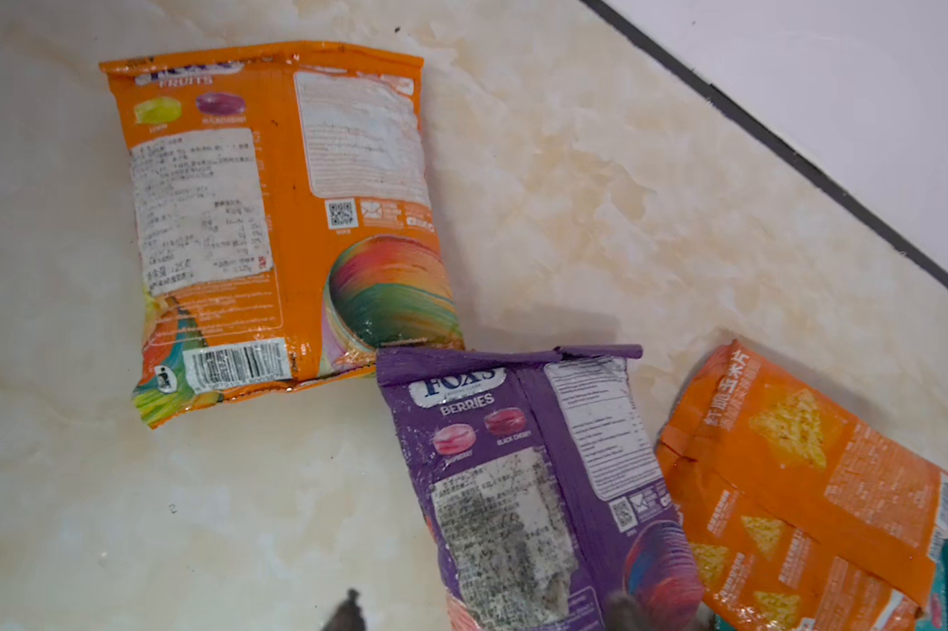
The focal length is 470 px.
1. State whether the small orange packet at (760, 450) appears to the right or left of the fingertips in the image.
Options: right | left
right
2. right or left: where does the purple packet at (553, 516) have to go to get to the small orange packet at (760, 450)?
Options: right | left
right
